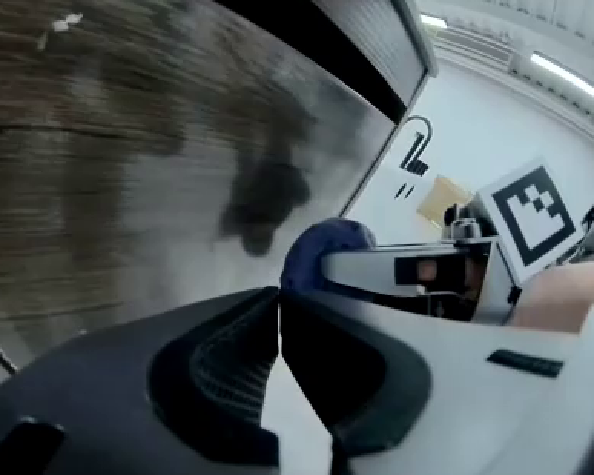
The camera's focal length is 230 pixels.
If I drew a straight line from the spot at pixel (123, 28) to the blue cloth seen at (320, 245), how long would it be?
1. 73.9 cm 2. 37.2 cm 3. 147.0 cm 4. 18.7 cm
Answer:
4. 18.7 cm
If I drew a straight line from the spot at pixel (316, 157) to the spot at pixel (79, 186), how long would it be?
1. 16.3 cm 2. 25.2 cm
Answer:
1. 16.3 cm
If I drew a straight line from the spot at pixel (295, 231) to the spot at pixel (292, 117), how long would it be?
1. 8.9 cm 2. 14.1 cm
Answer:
2. 14.1 cm
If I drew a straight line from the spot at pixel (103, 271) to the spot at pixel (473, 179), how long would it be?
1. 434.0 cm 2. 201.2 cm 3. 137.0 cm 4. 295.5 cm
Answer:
1. 434.0 cm
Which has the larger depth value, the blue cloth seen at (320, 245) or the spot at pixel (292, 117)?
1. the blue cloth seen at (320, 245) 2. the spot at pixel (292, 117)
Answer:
1. the blue cloth seen at (320, 245)
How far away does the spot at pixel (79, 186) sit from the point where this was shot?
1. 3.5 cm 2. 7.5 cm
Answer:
2. 7.5 cm
